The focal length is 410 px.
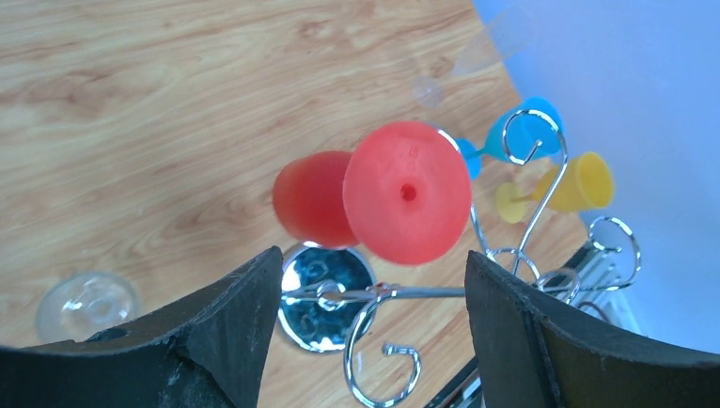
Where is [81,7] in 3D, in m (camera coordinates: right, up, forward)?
(-0.315, 0.222, 0.470)

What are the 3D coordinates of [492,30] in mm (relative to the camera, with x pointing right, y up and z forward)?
(178, 234, 542)

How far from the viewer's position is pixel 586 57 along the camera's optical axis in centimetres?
69.7

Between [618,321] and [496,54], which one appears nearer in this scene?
[496,54]

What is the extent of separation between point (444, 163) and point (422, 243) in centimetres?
4.5

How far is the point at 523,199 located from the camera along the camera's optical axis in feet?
2.263

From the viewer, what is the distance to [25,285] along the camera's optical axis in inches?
15.78

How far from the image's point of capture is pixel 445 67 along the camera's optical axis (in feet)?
2.329

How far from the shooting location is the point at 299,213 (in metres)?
0.304

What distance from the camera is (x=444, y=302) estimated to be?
61.2cm

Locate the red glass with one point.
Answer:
[407,193]

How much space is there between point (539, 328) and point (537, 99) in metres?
0.545

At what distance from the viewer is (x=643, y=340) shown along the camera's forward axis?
0.072 m

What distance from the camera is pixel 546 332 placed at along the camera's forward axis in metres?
0.077

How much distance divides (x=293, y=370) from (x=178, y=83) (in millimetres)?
378

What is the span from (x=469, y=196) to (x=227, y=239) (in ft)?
1.146

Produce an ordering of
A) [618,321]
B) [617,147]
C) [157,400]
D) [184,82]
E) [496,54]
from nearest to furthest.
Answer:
[157,400]
[184,82]
[496,54]
[617,147]
[618,321]

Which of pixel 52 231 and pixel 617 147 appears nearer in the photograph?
pixel 52 231
